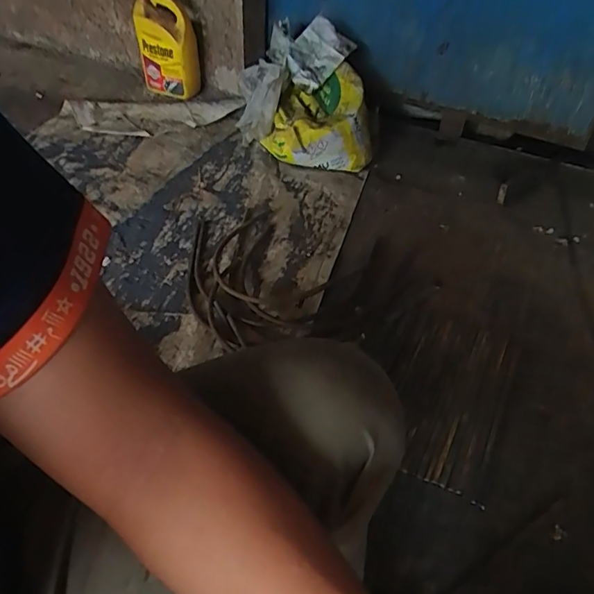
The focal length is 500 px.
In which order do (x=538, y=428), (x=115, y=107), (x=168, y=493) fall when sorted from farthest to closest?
1. (x=115, y=107)
2. (x=538, y=428)
3. (x=168, y=493)

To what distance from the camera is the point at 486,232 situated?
3.822 ft

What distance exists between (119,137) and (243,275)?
0.728 m

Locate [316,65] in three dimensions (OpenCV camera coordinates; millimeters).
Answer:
(59, -716, 1556)

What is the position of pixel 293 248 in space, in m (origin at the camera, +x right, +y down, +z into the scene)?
(-0.009, -0.115, 1.185)

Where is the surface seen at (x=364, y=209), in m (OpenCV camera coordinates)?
(0.172, -0.222, 1.280)

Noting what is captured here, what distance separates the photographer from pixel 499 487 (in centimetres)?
77.1

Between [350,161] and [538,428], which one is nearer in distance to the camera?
[538,428]

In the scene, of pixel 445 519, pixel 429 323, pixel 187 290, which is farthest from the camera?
pixel 187 290

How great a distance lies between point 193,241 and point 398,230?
0.492 m

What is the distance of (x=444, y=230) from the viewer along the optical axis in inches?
45.90

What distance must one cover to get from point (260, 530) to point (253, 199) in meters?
1.173

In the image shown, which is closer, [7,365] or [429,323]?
[7,365]

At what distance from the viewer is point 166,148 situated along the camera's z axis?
1.540 meters

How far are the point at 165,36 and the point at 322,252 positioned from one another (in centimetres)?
102.6

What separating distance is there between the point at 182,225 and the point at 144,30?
85.0 centimetres

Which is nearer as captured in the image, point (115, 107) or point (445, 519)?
point (445, 519)

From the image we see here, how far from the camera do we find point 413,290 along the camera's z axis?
106.5cm

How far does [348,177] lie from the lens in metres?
1.404

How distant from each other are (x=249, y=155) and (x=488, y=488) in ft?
3.746

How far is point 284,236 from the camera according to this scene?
3.952ft

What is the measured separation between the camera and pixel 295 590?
9.81 inches

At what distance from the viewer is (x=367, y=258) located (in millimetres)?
1161
